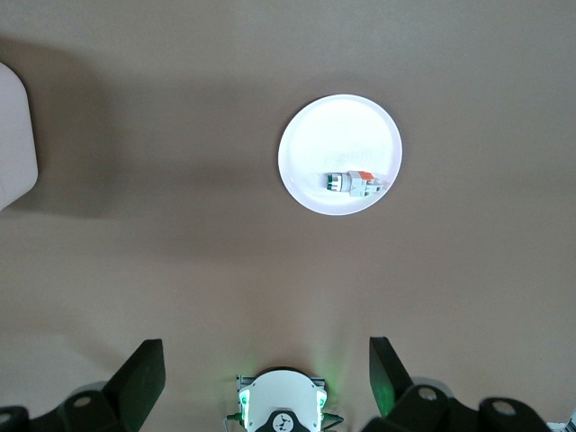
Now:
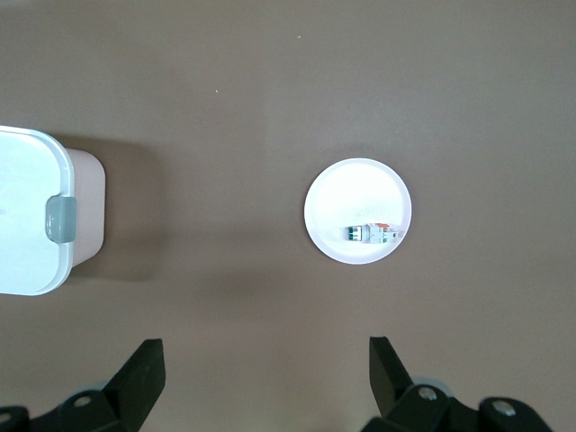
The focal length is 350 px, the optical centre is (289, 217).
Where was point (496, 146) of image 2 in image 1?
[511, 90]
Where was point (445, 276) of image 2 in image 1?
[423, 229]
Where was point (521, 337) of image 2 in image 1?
[485, 288]
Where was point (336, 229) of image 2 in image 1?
[313, 174]
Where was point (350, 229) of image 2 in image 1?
[329, 177]
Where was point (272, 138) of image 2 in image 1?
[242, 57]
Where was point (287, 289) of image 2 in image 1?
[255, 234]
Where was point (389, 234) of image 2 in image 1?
[372, 187]
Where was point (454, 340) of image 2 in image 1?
[421, 289]
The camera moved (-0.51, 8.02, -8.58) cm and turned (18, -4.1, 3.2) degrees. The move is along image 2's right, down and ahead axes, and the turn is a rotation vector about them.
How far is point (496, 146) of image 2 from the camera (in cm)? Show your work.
Same point in image 1: (511, 90)
Lens distortion: small
Corrected for the turn = (511, 90) rotated by (-18, 4.1, -3.2) degrees = (527, 190)
Disparity in y = 190 - 146 = 44 px
Pixels from centre = 190 - 217 = -27 px
Depth = (focal length × move down - pixels from centre × move ahead) / disparity = (350 × 8.02 - (-27) × (-8.58)) / 44 = (2807 - 231.66) / 44 = 2575.34 / 44 = 58.5 cm
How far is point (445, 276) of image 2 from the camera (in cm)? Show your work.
Same point in image 1: (423, 229)
Lens distortion: small
Corrected for the turn = (423, 229) rotated by (-18, 4.1, -3.2) degrees = (466, 337)
Disparity in y = 337 - 276 = 61 px
Pixels from centre = 337 - 217 = 120 px
Depth = (focal length × move down - pixels from centre × move ahead) / disparity = (350 × 8.02 - 120 × (-8.58)) / 61 = (2807 - (-1029.6)) / 61 = 3836.6 / 61 = 62.9 cm
